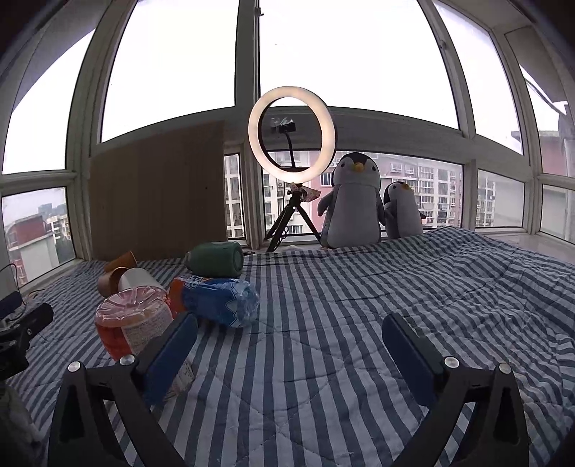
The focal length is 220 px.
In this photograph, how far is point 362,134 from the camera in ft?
1.984

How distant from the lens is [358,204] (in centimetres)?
59.4

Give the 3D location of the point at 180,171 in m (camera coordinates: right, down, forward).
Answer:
(-0.314, -0.228, 0.566)

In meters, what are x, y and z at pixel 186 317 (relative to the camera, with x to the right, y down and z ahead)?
(-0.049, 0.033, 0.096)

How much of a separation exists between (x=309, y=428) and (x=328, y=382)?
5.8 cm

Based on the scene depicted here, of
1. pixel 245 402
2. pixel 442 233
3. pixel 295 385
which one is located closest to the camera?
pixel 245 402

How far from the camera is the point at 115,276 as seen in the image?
1.047 ft

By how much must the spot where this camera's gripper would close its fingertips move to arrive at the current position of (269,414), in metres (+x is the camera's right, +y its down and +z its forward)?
(-0.017, 0.106, 0.023)

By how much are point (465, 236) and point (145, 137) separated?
103.3 cm

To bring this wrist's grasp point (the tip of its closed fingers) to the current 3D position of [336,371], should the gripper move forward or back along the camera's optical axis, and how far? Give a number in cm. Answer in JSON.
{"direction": "forward", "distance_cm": 7.1}

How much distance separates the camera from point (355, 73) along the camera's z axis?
593 millimetres

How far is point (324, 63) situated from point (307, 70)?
76 mm

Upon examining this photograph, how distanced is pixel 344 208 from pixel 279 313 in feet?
1.289

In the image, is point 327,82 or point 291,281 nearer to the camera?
point 291,281

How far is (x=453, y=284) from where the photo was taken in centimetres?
32.7

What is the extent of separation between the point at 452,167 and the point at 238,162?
860 millimetres

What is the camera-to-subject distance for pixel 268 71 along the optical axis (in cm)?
58.1

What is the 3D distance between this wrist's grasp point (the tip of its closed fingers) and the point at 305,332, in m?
0.159

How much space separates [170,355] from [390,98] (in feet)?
3.031

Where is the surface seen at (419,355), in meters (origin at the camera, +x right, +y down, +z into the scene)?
(0.049, 0.039, 0.065)

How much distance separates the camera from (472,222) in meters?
0.717

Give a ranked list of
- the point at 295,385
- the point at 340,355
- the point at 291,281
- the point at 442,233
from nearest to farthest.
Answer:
the point at 295,385 → the point at 340,355 → the point at 291,281 → the point at 442,233

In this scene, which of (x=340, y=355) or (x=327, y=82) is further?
(x=327, y=82)

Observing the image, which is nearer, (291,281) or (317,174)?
(291,281)

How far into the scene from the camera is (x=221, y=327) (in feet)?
0.945

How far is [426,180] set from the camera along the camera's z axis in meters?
0.722

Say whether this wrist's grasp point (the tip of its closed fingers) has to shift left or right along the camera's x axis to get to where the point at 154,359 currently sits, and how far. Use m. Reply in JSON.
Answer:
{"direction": "left", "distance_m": 0.051}
